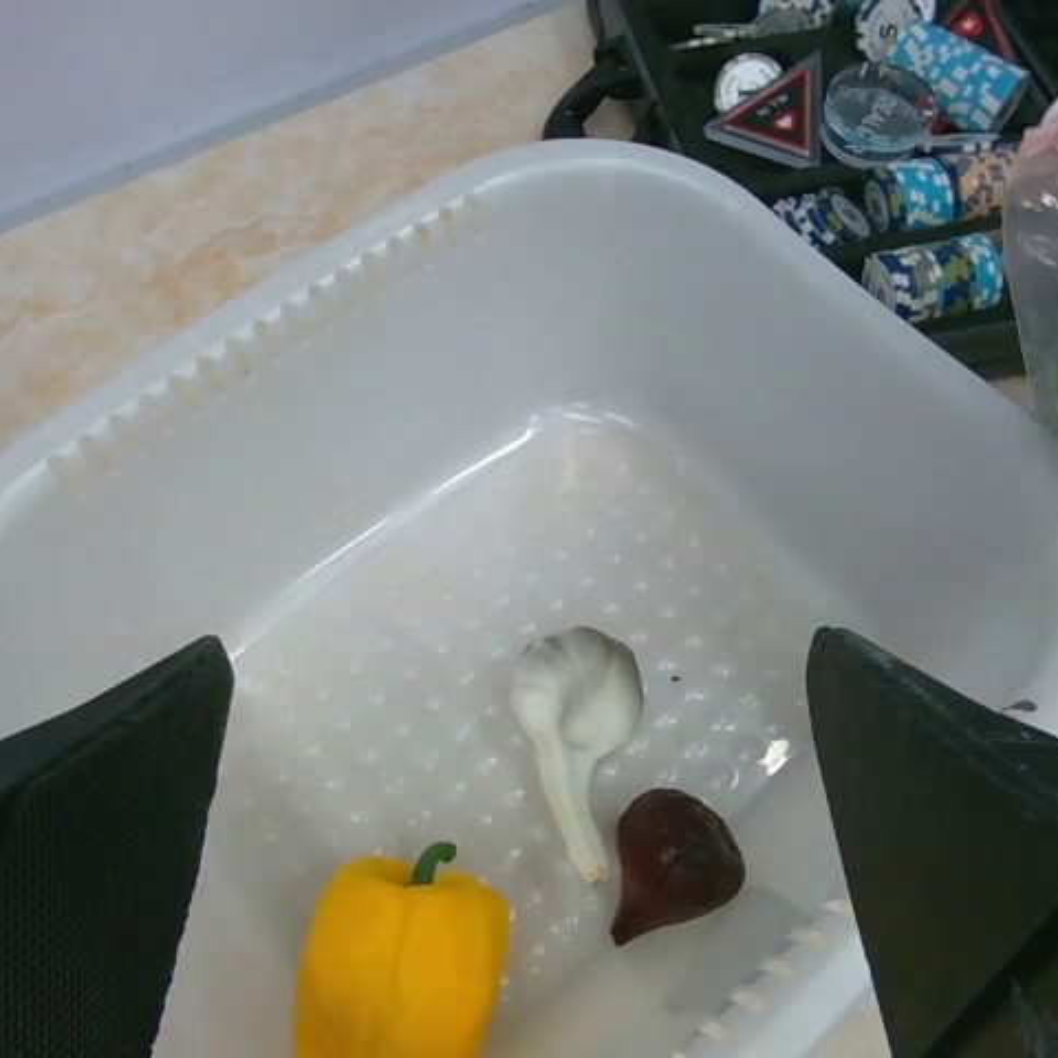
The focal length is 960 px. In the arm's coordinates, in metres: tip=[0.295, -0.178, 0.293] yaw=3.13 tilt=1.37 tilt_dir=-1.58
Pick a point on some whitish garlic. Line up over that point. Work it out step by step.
Whitish garlic: at (571, 695)
Where the gripper would land: (535, 895)
Offset right in the image ≈ 0.016 m
Offset up in the image ≈ 0.073 m
Image right, in the arm's axes = (cos(yaw), sin(yaw)) = (cos(3.13), sin(3.13)) = (-1.000, 0.012)
Image up, in the arm's axes = (-sin(yaw), cos(yaw)) = (-0.012, -1.000)
Move = offset right · image right + offset up · image up = 0.016 · (-1.000, 0.012) + 0.073 · (-0.012, -1.000) = (-0.017, -0.073) m
Target = tip + move = (0.295, -0.178) + (-0.017, -0.073) = (0.278, -0.251) m
Distance to move = √((-0.017)² + (-0.073)²) = 0.075 m
Lined up before moving (within 0.02 m)? 0.075 ≥ 0.02, so no
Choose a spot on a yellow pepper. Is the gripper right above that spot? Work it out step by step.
Yellow pepper: at (402, 959)
Where the gripper would land: (535, 895)
Offset right in the image ≈ -0.044 m
Offset up in the image ≈ -0.030 m
Image right, in the arm's axes = (cos(yaw), sin(yaw)) = (cos(3.13), sin(3.13)) = (-1.000, 0.012)
Image up, in the arm's axes = (-sin(yaw), cos(yaw)) = (-0.012, -1.000)
Move = offset right · image right + offset up · image up = -0.044 · (-1.000, 0.012) + (-0.030) · (-0.012, -1.000) = (0.044, 0.029) m
Target = tip + move = (0.295, -0.178) + (0.044, 0.029) = (0.339, -0.149) m
Distance to move = √(0.044² + 0.029²) = 0.053 m
Lined up (within 0.02 m)? 0.053 ≥ 0.02, so no
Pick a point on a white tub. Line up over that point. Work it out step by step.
White tub: at (126, 441)
Where the gripper would land: (535, 895)
Offset right in the image ≈ -0.139 m
Offset up in the image ≈ 0.128 m
Image right, in the arm's axes = (cos(yaw), sin(yaw)) = (cos(3.13), sin(3.13)) = (-1.000, 0.012)
Image up, in the arm's axes = (-sin(yaw), cos(yaw)) = (-0.012, -1.000)
Move = offset right · image right + offset up · image up = -0.139 · (-1.000, 0.012) + 0.128 · (-0.012, -1.000) = (0.137, -0.130) m
Target = tip + move = (0.295, -0.178) + (0.137, -0.130) = (0.432, -0.308) m
Distance to move = √(0.137² + (-0.130)²) = 0.189 m
Lined up before moving (within 0.02 m)? 0.189 ≥ 0.02, so no
